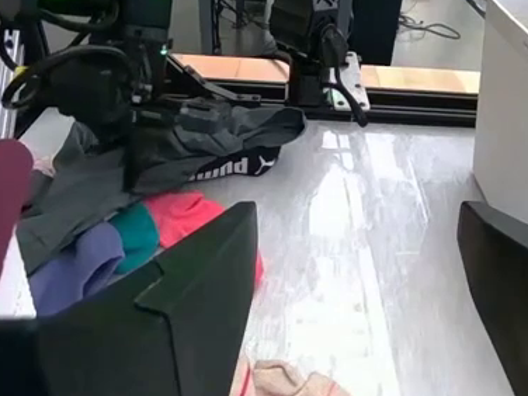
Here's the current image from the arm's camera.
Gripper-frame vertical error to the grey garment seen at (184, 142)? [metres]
0.10 m down
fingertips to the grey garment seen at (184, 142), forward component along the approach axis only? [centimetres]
33 cm
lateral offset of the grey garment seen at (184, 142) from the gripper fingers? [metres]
0.14 m to the left
